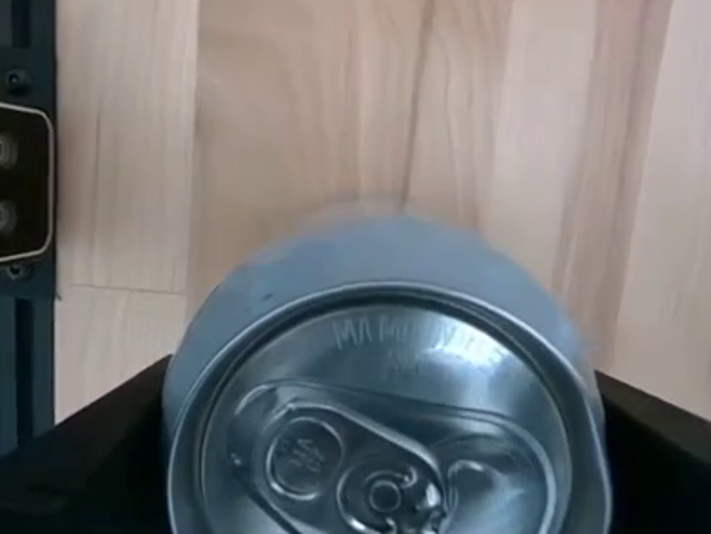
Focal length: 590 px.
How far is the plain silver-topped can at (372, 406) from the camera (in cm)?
7.7
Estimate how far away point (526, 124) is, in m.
0.180
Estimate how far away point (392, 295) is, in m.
0.071
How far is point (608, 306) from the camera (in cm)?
18.9
